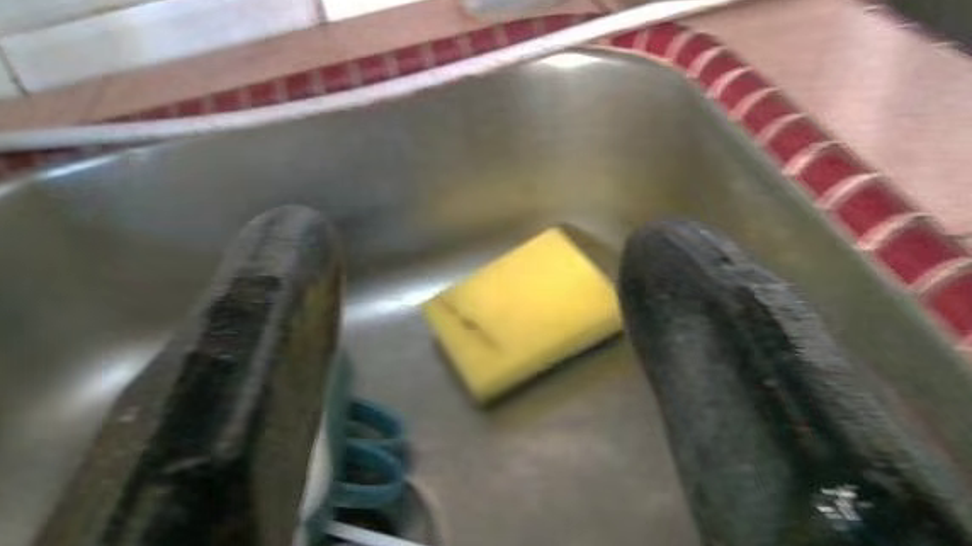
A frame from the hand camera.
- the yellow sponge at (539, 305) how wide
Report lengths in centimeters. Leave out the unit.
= 9.4
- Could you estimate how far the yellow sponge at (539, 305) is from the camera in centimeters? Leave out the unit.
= 36.8
